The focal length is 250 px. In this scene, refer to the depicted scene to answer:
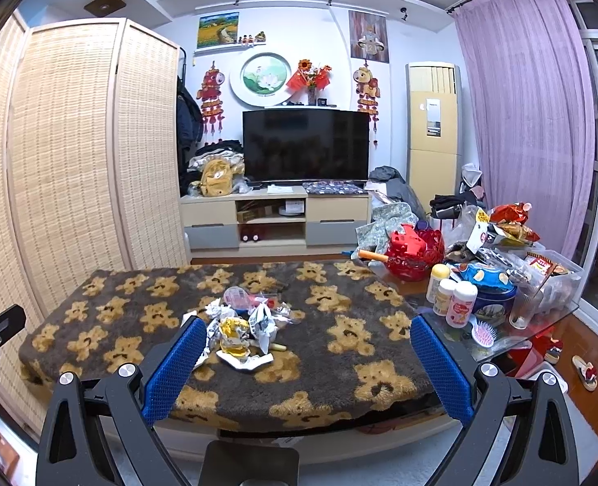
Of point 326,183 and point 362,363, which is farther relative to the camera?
point 326,183

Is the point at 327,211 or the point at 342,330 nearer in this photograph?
the point at 342,330

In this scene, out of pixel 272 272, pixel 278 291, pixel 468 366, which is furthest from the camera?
pixel 272 272

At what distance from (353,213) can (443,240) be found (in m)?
1.182

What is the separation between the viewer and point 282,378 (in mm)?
395

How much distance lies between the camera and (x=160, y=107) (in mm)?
1006

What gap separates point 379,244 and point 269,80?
1.719 metres

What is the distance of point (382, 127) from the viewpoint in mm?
2124

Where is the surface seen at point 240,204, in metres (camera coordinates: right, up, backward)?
(-0.440, 0.287, -1.832)

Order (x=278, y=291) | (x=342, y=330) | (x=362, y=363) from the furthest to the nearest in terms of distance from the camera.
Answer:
(x=278, y=291) > (x=342, y=330) > (x=362, y=363)

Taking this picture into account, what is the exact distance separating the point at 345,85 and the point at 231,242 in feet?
5.683

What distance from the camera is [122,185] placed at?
2.769ft

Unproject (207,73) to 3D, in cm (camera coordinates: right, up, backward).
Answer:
(-86.4, 158.6, -184.7)

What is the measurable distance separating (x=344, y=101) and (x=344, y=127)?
0.306m

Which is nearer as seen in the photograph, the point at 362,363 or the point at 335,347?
the point at 362,363

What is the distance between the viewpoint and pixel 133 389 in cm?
6.1

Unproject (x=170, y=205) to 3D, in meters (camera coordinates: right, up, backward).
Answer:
(-0.695, 0.202, -1.224)

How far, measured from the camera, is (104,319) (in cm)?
50.4

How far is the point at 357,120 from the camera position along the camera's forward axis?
77.92 inches

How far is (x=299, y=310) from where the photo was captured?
59.1 centimetres

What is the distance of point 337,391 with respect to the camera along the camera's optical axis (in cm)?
36.4

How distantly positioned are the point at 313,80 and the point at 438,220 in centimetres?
158.3

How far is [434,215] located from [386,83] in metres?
1.366
